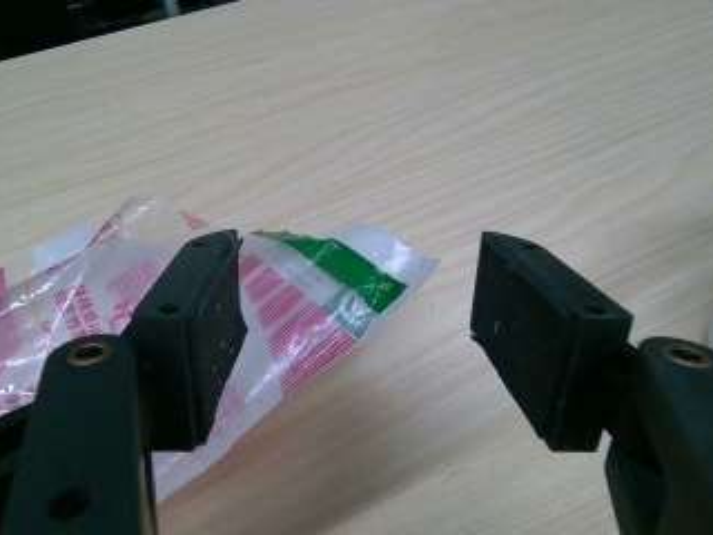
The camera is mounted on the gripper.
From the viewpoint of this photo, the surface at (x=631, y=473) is 7.2cm away.
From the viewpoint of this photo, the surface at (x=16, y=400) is 14.5cm away.
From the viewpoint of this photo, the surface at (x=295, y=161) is 27.2cm away.
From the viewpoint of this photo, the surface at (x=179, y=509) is 16.0cm away.
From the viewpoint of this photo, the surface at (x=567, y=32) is 36.2cm away.
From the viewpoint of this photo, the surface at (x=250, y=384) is 13.7cm away.
